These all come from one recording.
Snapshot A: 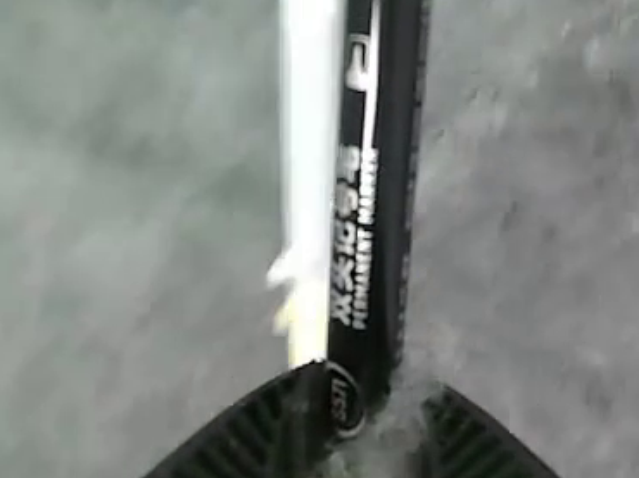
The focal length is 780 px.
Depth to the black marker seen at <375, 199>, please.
~4.5 inches
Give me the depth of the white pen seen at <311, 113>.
~7.0 inches
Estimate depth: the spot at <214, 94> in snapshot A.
~7.0 inches
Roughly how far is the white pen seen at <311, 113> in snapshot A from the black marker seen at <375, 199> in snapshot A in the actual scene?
~2.7 inches
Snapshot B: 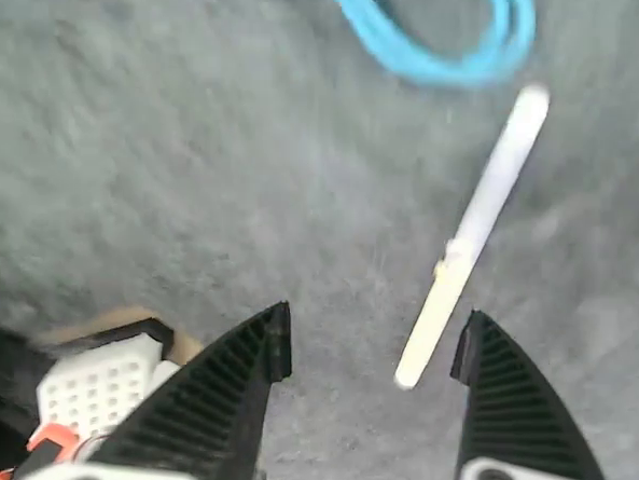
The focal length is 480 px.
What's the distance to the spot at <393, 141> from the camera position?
~7.5 inches
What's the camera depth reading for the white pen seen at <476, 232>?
~7.9 inches
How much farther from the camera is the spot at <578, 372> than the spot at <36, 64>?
~1.9 inches
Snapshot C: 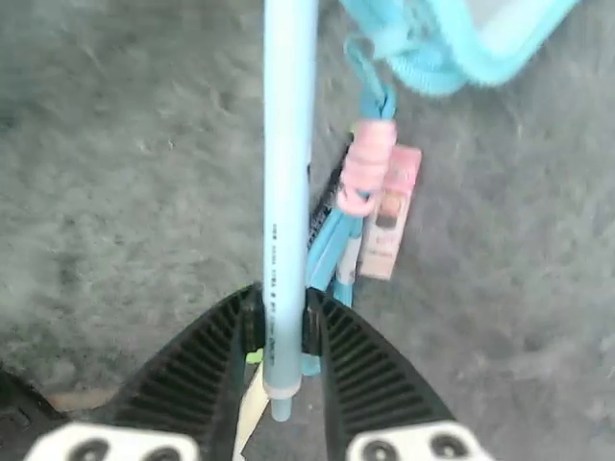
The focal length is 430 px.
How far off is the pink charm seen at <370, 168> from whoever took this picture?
~6.6 inches
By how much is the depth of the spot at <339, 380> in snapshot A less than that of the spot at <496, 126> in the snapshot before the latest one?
2.5 inches
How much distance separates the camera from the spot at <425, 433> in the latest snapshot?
~3.0 inches
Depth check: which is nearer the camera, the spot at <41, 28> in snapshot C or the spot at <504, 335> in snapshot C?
The spot at <41, 28> in snapshot C
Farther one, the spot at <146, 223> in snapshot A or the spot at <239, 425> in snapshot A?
The spot at <146, 223> in snapshot A
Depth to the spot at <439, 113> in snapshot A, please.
~6.9 inches
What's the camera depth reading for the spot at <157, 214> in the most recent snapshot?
~7.7 inches
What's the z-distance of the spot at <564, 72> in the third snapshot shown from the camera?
~8.3 inches
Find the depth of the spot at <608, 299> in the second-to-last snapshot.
~8.5 inches
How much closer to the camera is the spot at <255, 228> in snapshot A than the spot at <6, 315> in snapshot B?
1.8 inches
